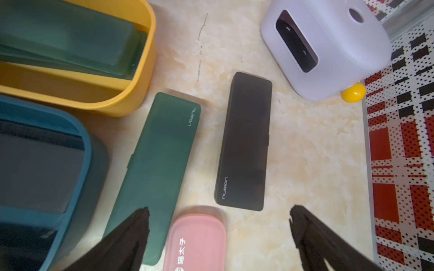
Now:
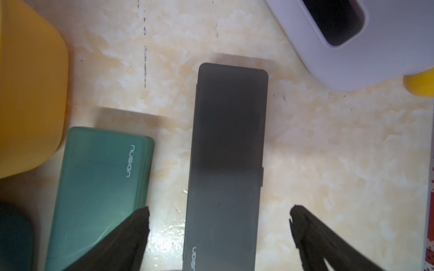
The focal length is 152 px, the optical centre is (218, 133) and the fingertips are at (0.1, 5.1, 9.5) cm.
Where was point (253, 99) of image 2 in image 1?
[264, 95]
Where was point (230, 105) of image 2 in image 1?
[251, 96]
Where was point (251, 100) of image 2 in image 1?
[263, 95]
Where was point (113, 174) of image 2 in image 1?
[179, 123]
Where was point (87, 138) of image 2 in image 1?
[167, 100]
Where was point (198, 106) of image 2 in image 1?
[233, 94]
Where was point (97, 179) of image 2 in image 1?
[169, 125]
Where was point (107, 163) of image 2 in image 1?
[176, 116]
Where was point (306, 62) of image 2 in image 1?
[292, 82]
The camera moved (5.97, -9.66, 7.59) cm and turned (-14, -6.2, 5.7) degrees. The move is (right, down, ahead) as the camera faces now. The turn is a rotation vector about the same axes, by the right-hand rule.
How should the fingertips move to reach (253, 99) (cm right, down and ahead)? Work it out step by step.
Match in image 1: (264, 95)
Lens distortion: small
Without the rotation = (264, 95) rotated by (14, 6.2, -5.7) degrees = (282, 43)
Shift in y = 43 - 99 = -56 px
Pixels from centre = 43 - 133 = -90 px
Depth = (focal length * move down - pixels from centre * move ahead) / shift = (152 * (-9.66) - (-90) * 7.59) / (-56) = (-1468.32 - (-683.1)) / (-56) = -785.22 / (-56) = 14.0 cm
Right of the camera ~ 3.3 cm
Down from the camera ~ -2.9 cm
Offset = (right, down, depth) - fingertips = (3.3, -2.9, 14.0) - (0.1, 5.1, 9.5) = (3.2, -8.0, 4.5) cm
Between the fingers? no
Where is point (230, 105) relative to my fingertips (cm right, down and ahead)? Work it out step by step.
Match in image 1: (251, 96)
Lens distortion: small
Without the rotation = (251, 96) rotated by (14, 6.2, -5.7) degrees = (267, 47)
Shift in y = 47 - 105 = -58 px
Pixels from centre = 47 - 133 = -86 px
Depth = (focal length * move down - pixels from centre * move ahead) / shift = (152 * (-9.66) - (-86) * 7.59) / (-58) = (-1468.32 - (-652.74)) / (-58) = -815.58 / (-58) = 14.1 cm
Right of the camera ~ 1.2 cm
Down from the camera ~ -2.4 cm
Offset = (right, down, depth) - fingertips = (1.2, -2.4, 14.1) - (0.1, 5.1, 9.5) = (1.1, -7.5, 4.6) cm
Between the fingers? no
